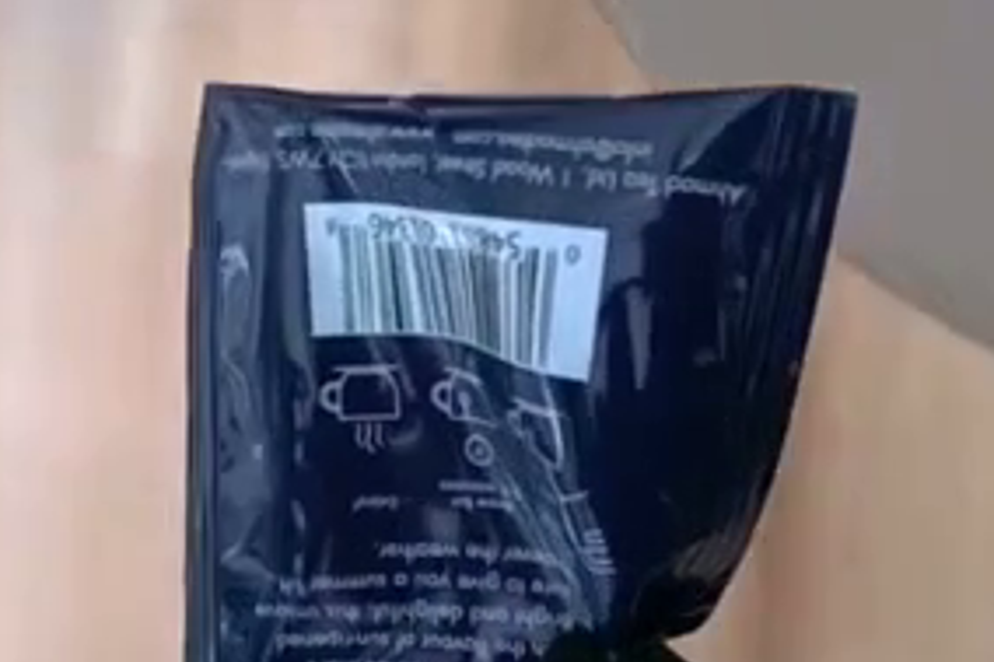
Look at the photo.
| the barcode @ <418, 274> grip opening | 11 mm |
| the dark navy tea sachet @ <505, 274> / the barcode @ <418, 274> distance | 9 mm |
